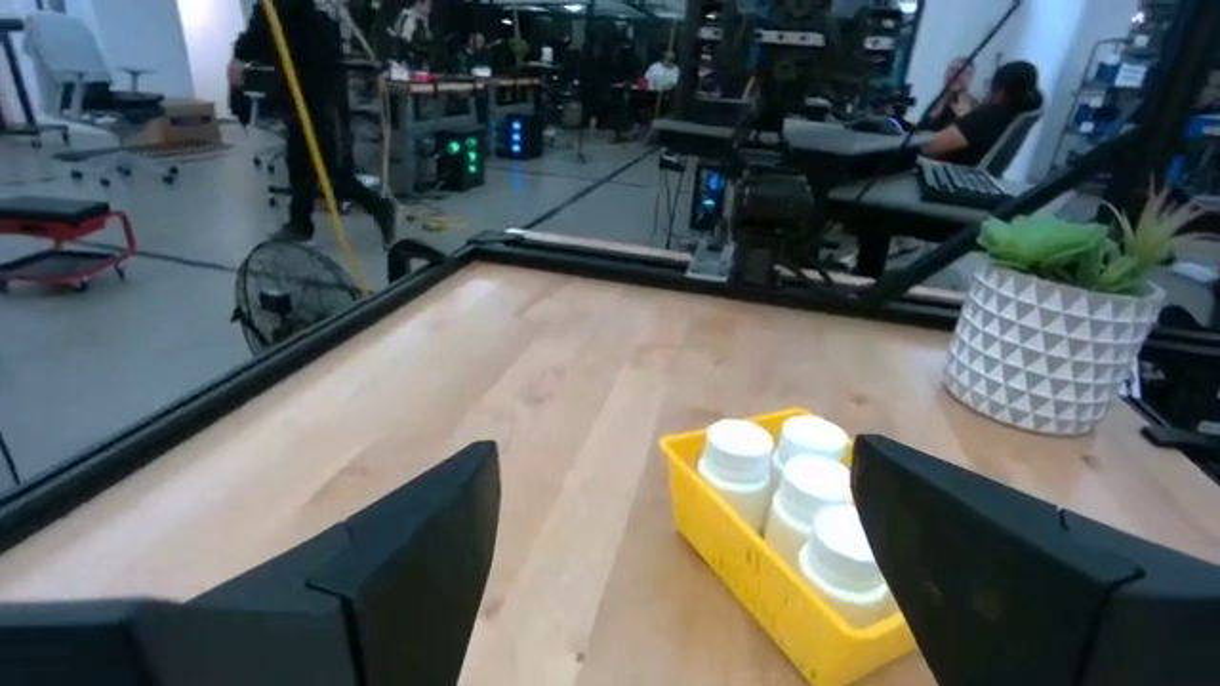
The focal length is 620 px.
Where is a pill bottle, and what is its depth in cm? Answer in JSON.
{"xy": [734, 464], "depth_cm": 34.4}
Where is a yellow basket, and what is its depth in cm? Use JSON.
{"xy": [835, 650], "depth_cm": 27.0}
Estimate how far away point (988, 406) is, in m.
0.55
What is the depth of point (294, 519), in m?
0.37
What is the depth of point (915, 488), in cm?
8.6
